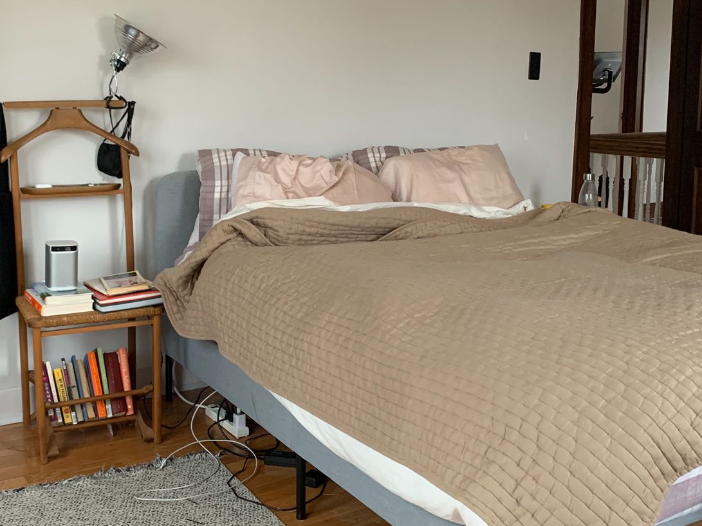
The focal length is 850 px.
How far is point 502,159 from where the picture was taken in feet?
11.7

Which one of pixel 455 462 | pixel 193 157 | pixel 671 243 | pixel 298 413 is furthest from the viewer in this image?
pixel 193 157

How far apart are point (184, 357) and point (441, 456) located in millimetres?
1557

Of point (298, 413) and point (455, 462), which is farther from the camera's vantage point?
point (298, 413)

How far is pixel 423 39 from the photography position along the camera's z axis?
3683 millimetres

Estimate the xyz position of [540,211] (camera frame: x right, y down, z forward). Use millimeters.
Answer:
(693, -192, 3150)

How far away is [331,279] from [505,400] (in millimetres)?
770

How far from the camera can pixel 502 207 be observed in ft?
10.9

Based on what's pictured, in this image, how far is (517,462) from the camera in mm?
1437

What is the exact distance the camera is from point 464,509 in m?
1.51

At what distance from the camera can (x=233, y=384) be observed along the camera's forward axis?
8.35 feet

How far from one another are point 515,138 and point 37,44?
2.21 metres

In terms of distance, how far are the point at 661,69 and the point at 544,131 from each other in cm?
315

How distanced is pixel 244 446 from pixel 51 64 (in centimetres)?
147

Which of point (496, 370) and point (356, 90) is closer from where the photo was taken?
point (496, 370)

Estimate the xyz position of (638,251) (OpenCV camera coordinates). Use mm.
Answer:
(860, -38, 2602)

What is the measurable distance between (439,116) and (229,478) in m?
1.91

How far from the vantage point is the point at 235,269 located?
2460mm

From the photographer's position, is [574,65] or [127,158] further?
[574,65]

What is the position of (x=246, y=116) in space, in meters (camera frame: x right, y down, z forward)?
(-0.41, -0.57, 3.29)

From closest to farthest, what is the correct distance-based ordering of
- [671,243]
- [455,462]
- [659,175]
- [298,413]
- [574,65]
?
[455,462] < [298,413] < [671,243] < [574,65] < [659,175]

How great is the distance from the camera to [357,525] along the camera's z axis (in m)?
2.36

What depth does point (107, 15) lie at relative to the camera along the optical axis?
297 cm
